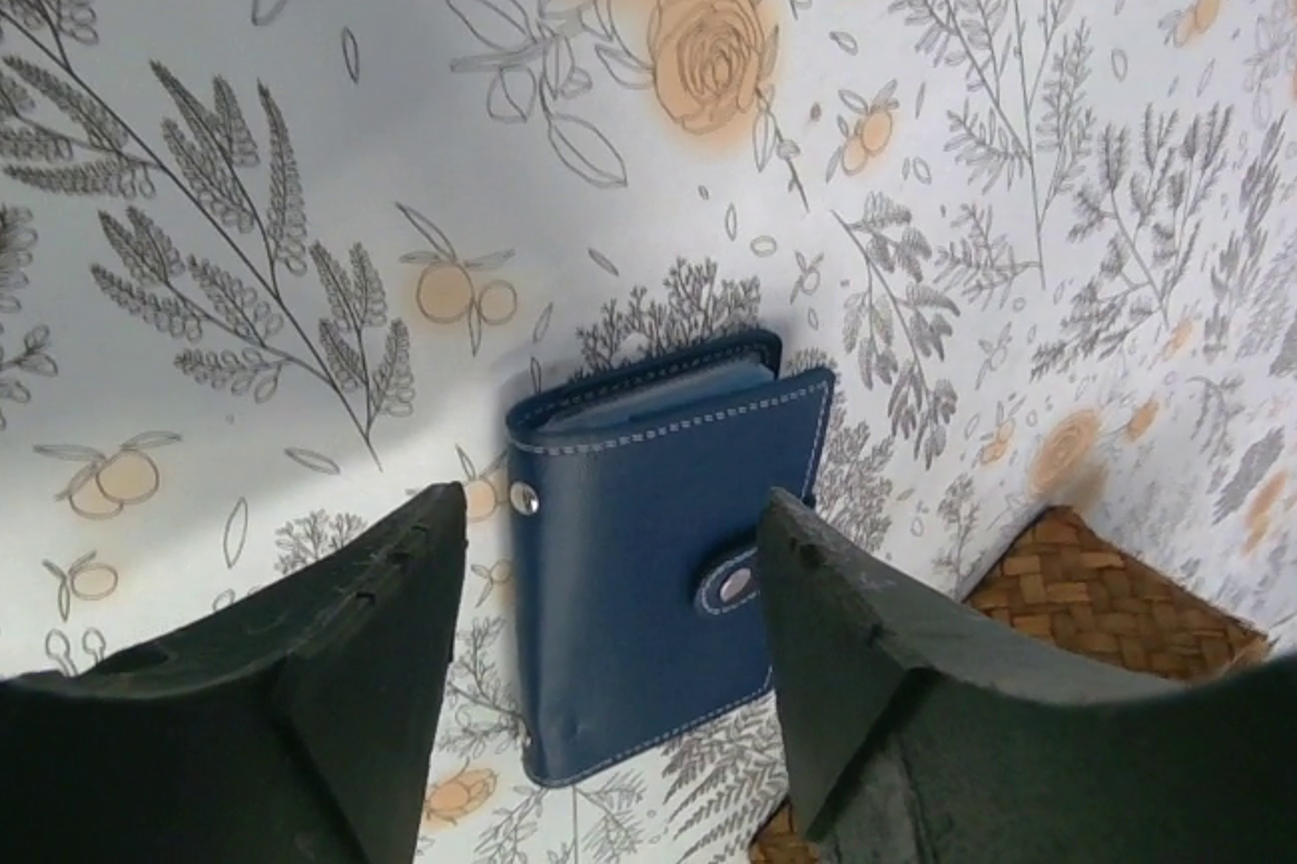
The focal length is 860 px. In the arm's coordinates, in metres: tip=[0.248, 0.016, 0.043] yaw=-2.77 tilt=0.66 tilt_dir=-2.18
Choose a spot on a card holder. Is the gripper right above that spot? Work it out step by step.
Card holder: at (659, 445)
Spot straight below the gripper: (546, 445)
Offset right in the picture ≈ 0.023 m
Offset up in the picture ≈ -0.006 m
Picture right, in the arm's axes = (cos(yaw), sin(yaw)) = (cos(-2.77), sin(-2.77)) = (-0.932, -0.363)
Picture up, in the arm's axes = (-sin(yaw), cos(yaw)) = (0.363, -0.932)
Move = offset right · picture right + offset up · picture up = 0.023 · (-0.932, -0.363) + (-0.006) · (0.363, -0.932) = (-0.024, -0.003) m
New position = tip + move = (0.248, 0.016) + (-0.024, -0.003) = (0.224, 0.013) m
Length of the move = √((-0.024)² + (-0.003)²) = 0.024 m
Lined up (within 0.02 m)? 0.024 ≥ 0.02, so no
